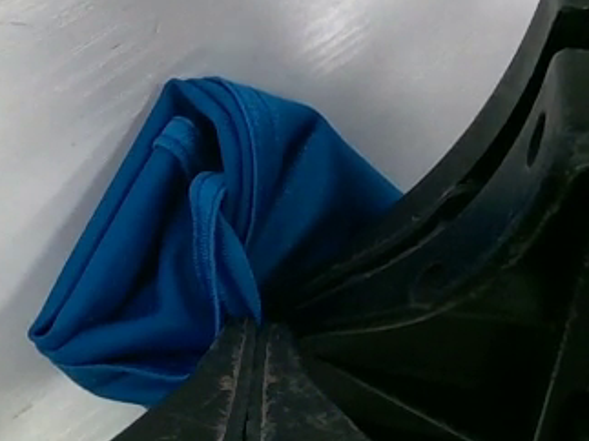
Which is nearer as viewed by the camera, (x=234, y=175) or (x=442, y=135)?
(x=234, y=175)

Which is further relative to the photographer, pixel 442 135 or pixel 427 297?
pixel 442 135

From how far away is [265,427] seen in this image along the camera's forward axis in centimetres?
8.6

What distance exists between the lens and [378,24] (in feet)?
0.619

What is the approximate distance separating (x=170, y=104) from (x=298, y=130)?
30 millimetres

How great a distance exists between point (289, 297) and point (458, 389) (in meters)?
0.041

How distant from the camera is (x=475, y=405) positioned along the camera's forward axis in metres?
0.138

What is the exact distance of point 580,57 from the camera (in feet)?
0.307

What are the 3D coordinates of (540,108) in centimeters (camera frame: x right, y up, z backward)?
(3.3, 1.5, -9.8)

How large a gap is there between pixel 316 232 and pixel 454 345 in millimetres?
49

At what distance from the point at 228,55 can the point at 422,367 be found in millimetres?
86

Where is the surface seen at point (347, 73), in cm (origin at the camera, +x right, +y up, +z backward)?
(1.4, 3.8, -18.8)

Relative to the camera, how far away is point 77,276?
15.7cm

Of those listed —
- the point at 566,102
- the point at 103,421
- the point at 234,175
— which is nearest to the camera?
the point at 566,102

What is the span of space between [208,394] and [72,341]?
6.8cm

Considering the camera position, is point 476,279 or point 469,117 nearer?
point 476,279

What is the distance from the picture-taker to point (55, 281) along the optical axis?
0.535 ft

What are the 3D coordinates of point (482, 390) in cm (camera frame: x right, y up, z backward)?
(3.6, -3.3, -13.7)

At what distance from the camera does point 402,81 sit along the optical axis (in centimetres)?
19.6

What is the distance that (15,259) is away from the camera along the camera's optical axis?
158 millimetres

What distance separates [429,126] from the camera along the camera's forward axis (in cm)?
20.4

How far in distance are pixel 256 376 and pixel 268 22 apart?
0.099 metres

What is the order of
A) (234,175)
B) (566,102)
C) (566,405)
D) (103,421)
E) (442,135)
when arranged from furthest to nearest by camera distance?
1. (442,135)
2. (103,421)
3. (234,175)
4. (566,405)
5. (566,102)
